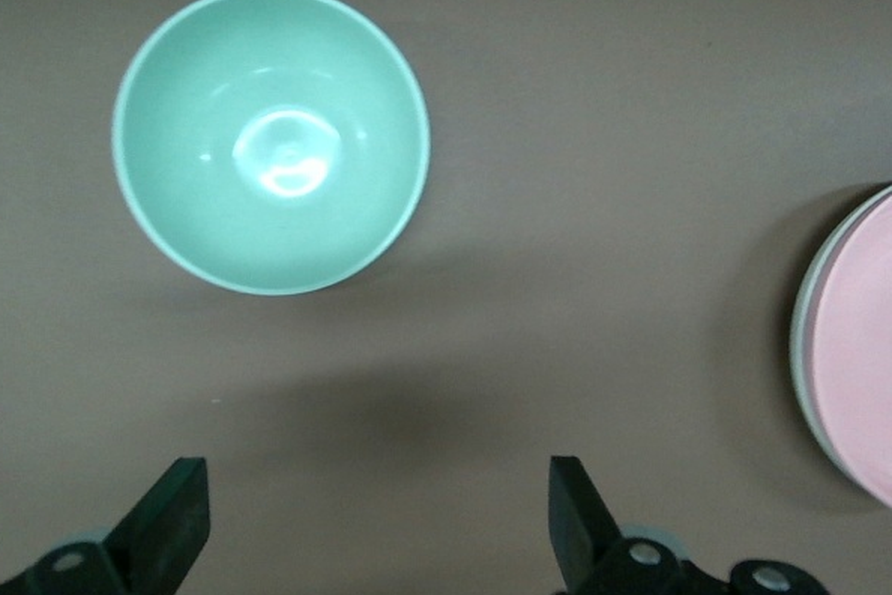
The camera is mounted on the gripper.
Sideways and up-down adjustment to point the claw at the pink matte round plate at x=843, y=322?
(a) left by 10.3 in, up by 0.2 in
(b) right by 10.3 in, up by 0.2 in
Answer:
(b) right by 10.3 in, up by 0.2 in
